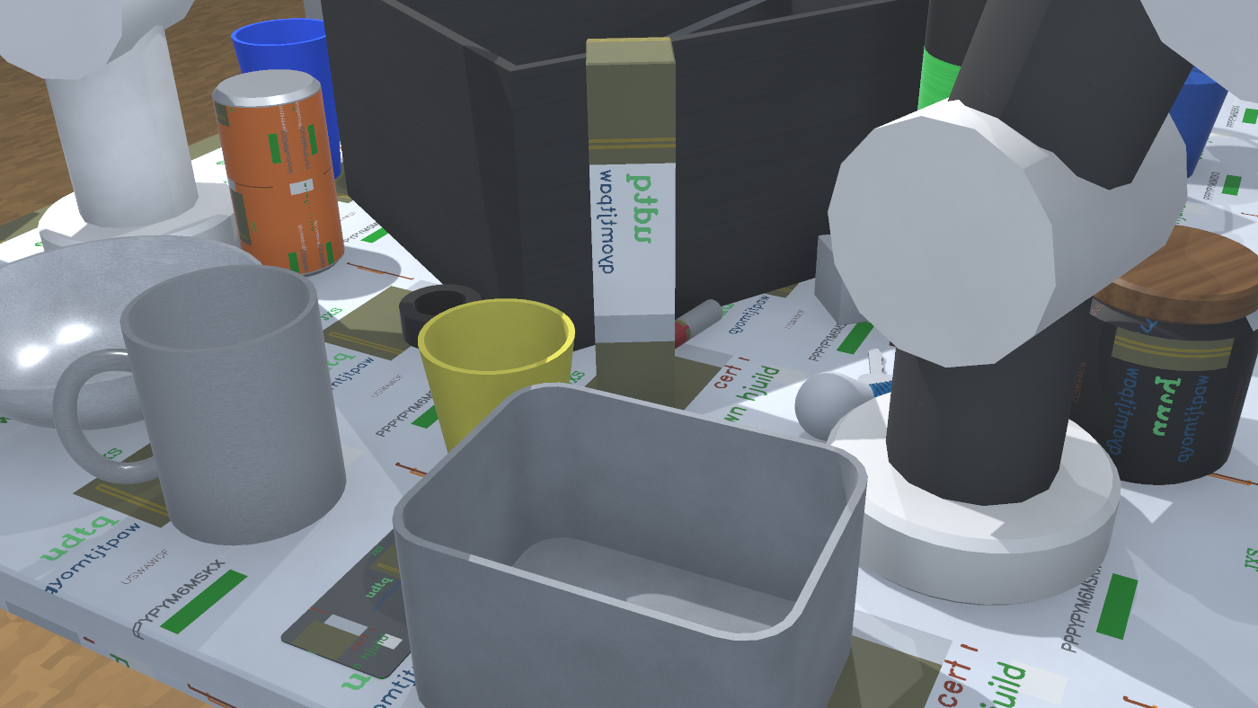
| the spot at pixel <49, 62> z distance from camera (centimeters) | 71.5 |
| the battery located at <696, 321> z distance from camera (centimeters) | 71.1 |
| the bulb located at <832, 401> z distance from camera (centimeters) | 60.0 |
